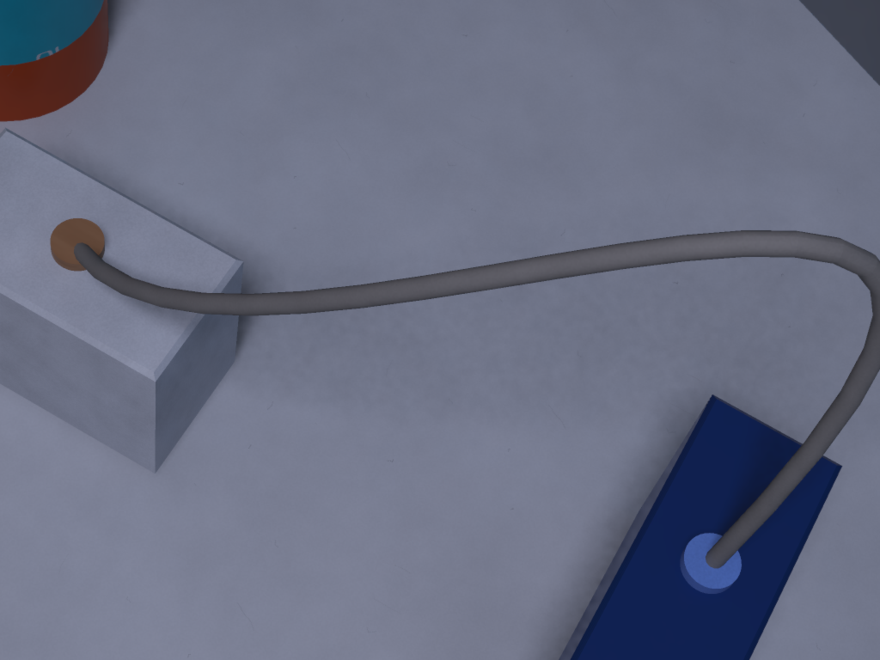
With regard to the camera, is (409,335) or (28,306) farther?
(409,335)

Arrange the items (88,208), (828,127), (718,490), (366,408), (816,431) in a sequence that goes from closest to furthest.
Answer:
(816,431) → (718,490) → (88,208) → (366,408) → (828,127)

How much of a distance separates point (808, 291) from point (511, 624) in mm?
205

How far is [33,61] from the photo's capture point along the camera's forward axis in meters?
0.73

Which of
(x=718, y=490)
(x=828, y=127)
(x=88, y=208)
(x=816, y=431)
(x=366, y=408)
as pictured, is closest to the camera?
(x=816, y=431)

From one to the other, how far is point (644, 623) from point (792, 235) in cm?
18.2

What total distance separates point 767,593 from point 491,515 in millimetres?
149

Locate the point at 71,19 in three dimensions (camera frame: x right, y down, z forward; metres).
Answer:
(-0.148, -0.125, 0.724)

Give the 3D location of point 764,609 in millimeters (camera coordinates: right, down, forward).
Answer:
(105, 91, 585)

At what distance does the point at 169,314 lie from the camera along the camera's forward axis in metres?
0.64

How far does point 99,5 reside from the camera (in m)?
0.74

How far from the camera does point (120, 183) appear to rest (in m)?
0.76

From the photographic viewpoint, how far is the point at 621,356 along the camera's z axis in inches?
29.54

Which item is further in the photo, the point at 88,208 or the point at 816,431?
the point at 88,208

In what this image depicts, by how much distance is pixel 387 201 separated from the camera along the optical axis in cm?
77.0

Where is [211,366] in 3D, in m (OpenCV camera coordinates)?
(-0.087, 0.014, 0.690)

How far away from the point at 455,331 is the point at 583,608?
127 mm

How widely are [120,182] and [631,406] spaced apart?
23.3 cm

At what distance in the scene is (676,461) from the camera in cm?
60.8

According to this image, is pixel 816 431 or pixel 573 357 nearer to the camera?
pixel 816 431

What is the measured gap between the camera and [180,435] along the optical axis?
0.70 m

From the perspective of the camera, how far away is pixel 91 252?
24.70 inches
